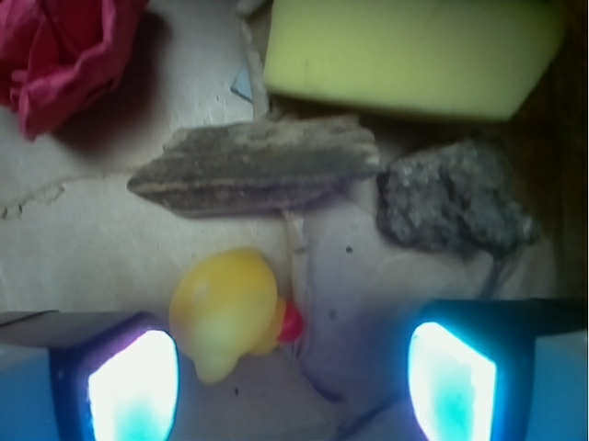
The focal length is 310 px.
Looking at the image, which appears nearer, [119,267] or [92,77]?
[92,77]

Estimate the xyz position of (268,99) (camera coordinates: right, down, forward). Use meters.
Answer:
(-0.003, -0.036, 0.087)

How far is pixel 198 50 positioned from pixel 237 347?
8.6cm

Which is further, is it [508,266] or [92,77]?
[508,266]

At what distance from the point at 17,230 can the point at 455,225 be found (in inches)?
4.89

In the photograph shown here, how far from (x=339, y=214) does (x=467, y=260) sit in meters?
0.043

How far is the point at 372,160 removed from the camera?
0.215 feet

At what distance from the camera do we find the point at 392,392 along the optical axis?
0.093 metres

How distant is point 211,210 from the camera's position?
83 millimetres

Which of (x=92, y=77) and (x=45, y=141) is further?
(x=45, y=141)

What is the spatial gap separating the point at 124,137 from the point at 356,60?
70mm

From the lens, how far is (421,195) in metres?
0.073

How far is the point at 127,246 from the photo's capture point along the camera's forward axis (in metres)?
0.091

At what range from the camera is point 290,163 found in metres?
0.071

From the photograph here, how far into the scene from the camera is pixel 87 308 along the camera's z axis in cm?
8.9

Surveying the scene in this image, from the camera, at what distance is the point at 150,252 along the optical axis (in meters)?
0.091

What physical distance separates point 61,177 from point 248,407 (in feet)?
0.301

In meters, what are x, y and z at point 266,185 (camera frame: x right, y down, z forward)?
(-0.003, -0.009, 0.072)

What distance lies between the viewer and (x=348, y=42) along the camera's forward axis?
0.061 m

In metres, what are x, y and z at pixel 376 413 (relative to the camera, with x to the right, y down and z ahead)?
(0.031, 0.060, 0.093)

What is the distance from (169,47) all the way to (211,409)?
11.3 centimetres
